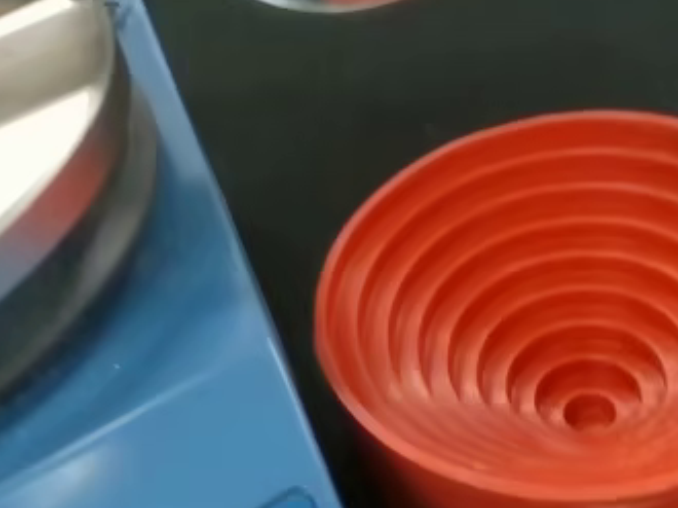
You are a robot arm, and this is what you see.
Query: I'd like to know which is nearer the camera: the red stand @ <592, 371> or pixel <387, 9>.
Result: red stand @ <592, 371>
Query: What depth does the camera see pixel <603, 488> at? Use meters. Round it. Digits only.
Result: 0.20
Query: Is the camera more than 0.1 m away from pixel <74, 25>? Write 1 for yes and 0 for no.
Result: 1
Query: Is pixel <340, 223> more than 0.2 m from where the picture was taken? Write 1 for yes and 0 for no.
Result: 1
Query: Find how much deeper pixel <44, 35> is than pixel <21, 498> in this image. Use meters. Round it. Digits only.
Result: 0.04
